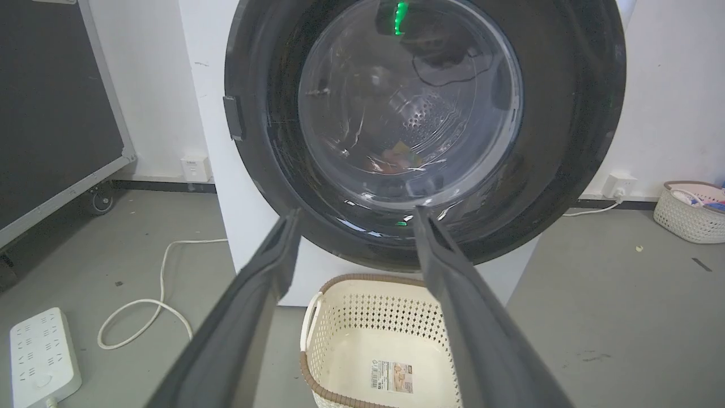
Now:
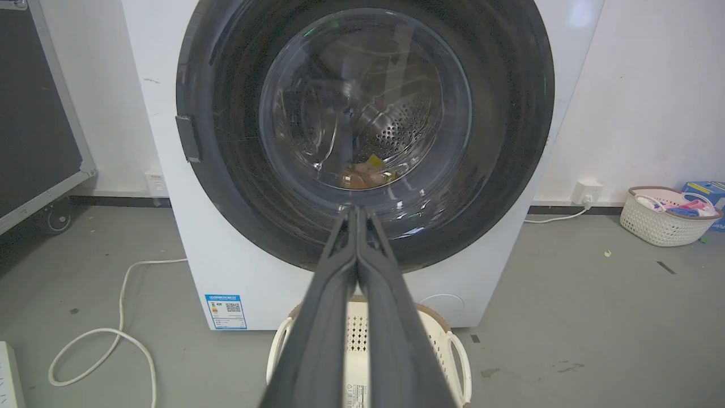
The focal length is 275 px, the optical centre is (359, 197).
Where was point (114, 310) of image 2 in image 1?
[155, 284]
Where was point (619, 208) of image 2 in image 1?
[654, 203]
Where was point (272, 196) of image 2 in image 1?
[308, 175]
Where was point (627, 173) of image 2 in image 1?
[663, 166]
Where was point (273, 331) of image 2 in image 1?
[303, 307]
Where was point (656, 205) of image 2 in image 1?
[693, 200]
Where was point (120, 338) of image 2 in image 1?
[161, 308]
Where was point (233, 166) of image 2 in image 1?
[273, 146]
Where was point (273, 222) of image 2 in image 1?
[308, 201]
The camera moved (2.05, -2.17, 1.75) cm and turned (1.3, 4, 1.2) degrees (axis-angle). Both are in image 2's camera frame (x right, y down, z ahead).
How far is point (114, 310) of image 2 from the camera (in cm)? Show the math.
Match in image 1: (155, 284)
Lens distortion: too large to triangulate
Depth ≈ 65.6 cm
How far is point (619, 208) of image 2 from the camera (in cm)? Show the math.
Match in image 1: (654, 203)
Lens distortion: too large to triangulate
Depth ≈ 115.9 cm
